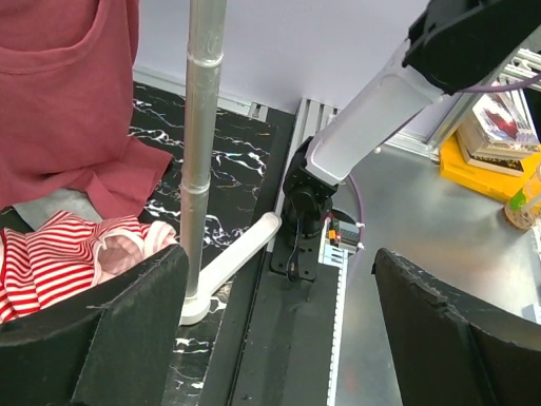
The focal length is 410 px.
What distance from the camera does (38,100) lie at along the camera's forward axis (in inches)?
15.48

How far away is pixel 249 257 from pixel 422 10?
50.5 centimetres

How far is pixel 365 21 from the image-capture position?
0.715m

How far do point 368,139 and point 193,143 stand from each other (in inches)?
9.72

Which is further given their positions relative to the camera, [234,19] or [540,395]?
[234,19]

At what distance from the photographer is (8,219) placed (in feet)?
1.870

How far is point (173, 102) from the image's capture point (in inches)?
30.30

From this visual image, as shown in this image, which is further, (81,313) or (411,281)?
(411,281)

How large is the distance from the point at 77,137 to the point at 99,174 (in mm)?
127

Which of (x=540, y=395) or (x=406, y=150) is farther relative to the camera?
(x=406, y=150)

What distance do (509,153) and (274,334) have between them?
62.0cm

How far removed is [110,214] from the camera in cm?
58.4

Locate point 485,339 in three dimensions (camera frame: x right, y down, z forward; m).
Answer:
(0.038, 0.024, 0.070)

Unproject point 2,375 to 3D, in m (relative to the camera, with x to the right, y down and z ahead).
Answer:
(-0.034, 0.022, 0.053)

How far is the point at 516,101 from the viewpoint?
1053mm

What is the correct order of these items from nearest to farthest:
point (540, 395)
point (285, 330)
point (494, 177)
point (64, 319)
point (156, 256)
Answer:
point (540, 395) → point (64, 319) → point (156, 256) → point (285, 330) → point (494, 177)

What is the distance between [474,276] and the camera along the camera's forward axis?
27.00 inches

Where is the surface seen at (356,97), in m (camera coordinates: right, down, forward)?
(0.100, -0.122, 0.470)

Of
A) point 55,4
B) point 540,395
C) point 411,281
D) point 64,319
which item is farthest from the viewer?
point 55,4

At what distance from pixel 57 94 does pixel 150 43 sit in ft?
1.546

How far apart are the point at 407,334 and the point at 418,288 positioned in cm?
1.7

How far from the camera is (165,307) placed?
0.396 feet

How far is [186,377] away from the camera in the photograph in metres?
0.502
